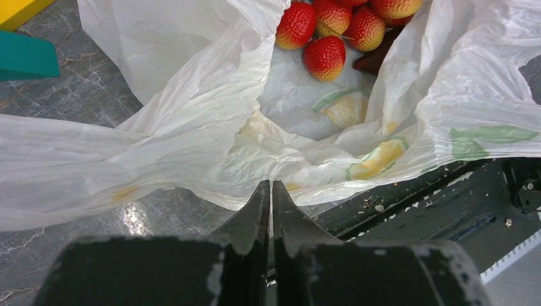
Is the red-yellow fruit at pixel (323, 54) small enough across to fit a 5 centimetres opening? Yes.
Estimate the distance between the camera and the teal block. About 18.1 centimetres.
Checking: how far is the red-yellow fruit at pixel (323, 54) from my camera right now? About 23.2 centimetres.
